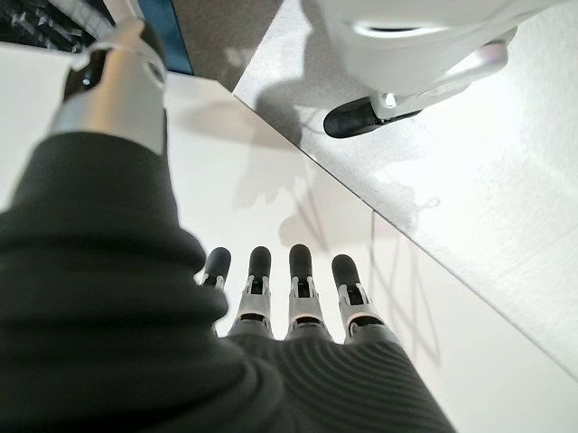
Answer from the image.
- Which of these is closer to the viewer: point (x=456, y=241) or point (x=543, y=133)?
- Point (x=543, y=133).
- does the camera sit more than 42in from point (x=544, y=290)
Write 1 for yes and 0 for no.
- 0
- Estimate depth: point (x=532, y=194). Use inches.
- 20.1in.
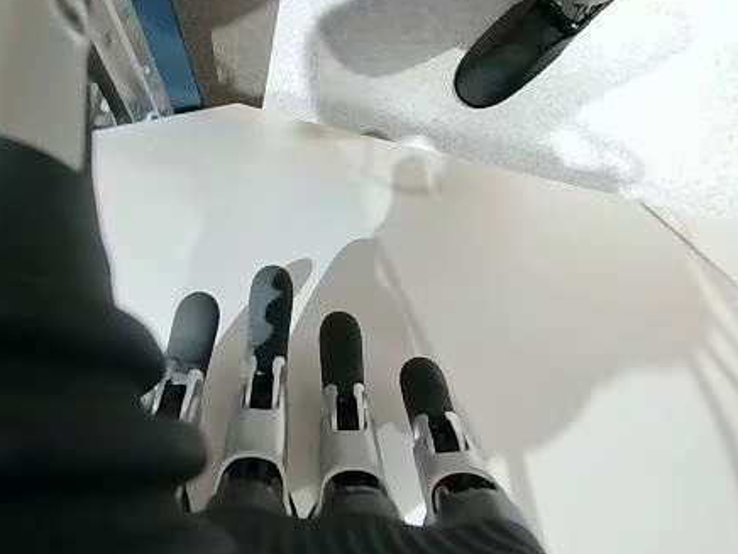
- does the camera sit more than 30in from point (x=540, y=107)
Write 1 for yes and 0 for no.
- 0
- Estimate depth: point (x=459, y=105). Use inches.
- 25.5in.
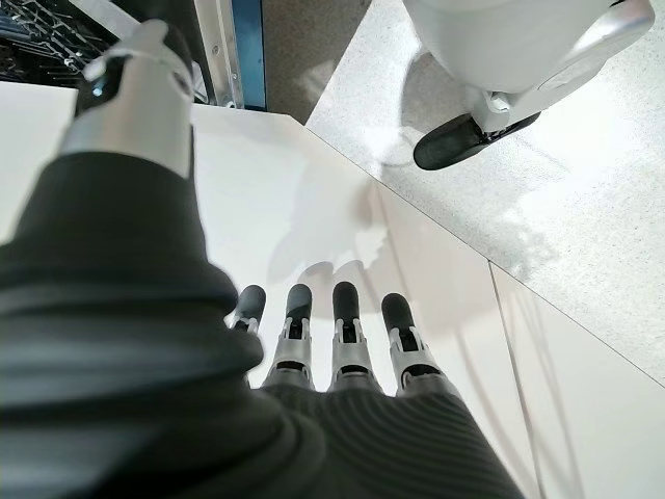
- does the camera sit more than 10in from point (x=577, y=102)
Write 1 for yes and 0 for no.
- 1
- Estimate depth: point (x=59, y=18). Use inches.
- 19.1in.
